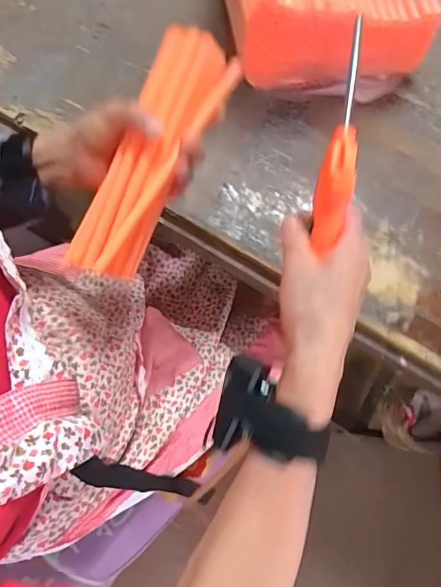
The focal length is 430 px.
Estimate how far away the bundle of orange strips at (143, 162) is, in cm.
37.0
